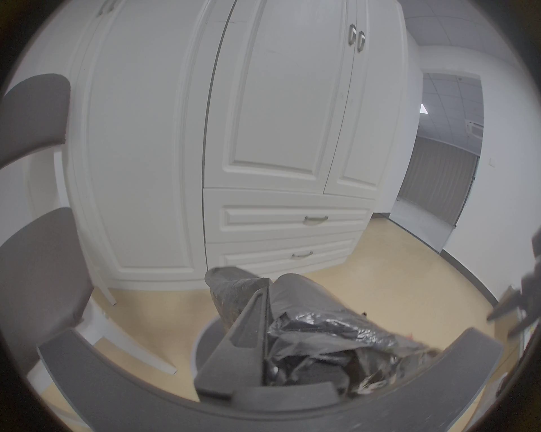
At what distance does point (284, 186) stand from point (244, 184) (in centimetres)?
12.4

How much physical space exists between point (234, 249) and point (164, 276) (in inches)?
11.51

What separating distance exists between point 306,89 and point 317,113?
0.249ft

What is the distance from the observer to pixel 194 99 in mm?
251

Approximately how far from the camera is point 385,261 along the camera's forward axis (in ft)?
3.027

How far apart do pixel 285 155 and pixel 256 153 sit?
0.086 m

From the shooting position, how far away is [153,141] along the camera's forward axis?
26.2 centimetres

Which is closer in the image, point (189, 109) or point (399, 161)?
point (189, 109)

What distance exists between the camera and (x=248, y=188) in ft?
1.332

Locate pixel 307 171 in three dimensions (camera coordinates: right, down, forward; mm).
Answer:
(120, -144, 445)

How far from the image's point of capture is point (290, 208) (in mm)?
489

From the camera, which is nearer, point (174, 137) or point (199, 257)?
point (174, 137)

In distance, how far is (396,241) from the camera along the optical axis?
1271 mm

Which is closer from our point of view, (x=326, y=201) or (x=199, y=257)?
(x=199, y=257)

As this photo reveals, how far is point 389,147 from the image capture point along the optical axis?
51.6cm

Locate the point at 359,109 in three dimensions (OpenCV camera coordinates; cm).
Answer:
(31.1, -37.5, 38.7)

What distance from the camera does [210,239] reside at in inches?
17.44

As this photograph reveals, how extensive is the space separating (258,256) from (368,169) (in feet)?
1.904

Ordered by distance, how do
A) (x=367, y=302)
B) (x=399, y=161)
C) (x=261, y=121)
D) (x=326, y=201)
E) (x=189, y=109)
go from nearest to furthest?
(x=189, y=109)
(x=261, y=121)
(x=326, y=201)
(x=367, y=302)
(x=399, y=161)

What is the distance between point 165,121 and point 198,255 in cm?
40.2

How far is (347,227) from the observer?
2.173ft

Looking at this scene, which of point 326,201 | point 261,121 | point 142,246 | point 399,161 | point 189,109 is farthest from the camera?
point 399,161

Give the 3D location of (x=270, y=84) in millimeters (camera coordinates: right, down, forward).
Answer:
(2, -329, 285)
